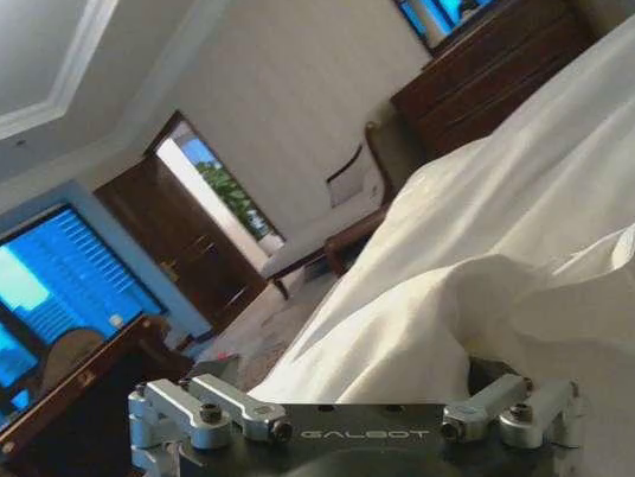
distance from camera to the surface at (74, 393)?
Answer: It's 2846 millimetres away.
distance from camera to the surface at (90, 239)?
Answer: It's 5305 millimetres away.
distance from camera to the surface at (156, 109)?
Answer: It's 4760 millimetres away.
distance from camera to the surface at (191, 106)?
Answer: It's 4521 millimetres away.
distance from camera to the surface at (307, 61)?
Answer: It's 3702 millimetres away.
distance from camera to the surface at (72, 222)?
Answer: It's 5255 millimetres away.
